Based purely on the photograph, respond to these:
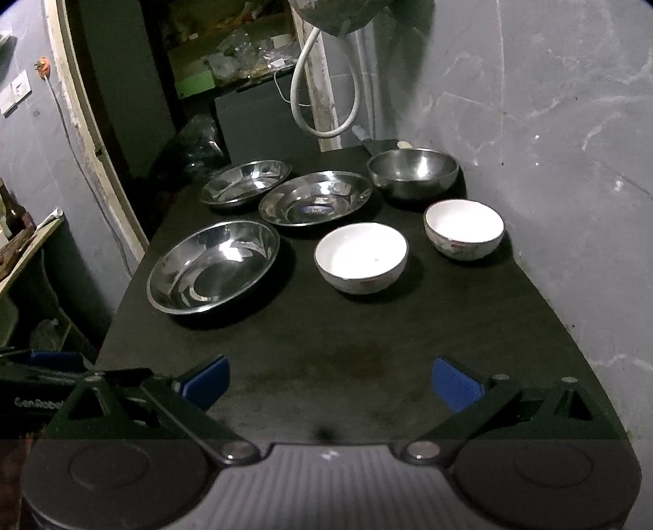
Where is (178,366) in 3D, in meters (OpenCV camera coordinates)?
(-0.139, 0.093, 0.263)

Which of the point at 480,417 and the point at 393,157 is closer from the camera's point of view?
the point at 480,417

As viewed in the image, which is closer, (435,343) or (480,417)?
(480,417)

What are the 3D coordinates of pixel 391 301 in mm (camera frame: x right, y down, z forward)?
(59, 33, 283)

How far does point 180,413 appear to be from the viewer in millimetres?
65

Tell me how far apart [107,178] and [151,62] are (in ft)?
4.134

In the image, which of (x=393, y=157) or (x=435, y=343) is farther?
(x=393, y=157)

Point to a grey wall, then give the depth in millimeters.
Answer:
[562, 156], 193 millimeters

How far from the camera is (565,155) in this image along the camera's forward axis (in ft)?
0.621

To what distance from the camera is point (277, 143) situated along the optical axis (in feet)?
3.936

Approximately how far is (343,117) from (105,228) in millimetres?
848

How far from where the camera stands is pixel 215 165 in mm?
1672

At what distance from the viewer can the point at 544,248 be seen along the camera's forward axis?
24.7cm

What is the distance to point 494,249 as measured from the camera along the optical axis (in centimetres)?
28.5

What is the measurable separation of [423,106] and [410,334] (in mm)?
378

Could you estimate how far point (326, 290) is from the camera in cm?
31.1

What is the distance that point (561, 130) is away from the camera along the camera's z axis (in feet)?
0.605

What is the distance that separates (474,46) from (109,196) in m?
1.044
